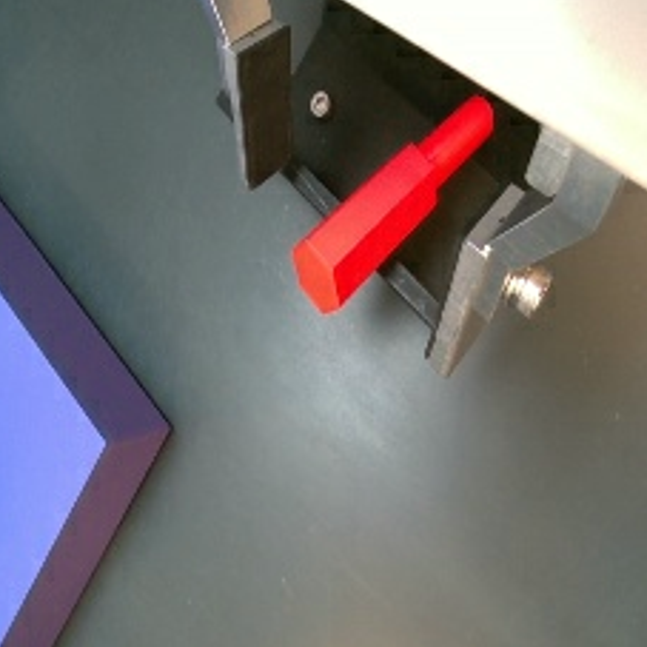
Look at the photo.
How wide should I open the fingers to get around the red peg @ x=340, y=255, in centimetres? No need to be exact. Answer: ~2 centimetres.
What's the depth to the red peg @ x=340, y=255, in centimetres? No need to be exact. Answer: ~14 centimetres.
What does the red peg @ x=340, y=255 measure lengthwise, in centimetres? No need to be exact. Answer: ~10 centimetres.
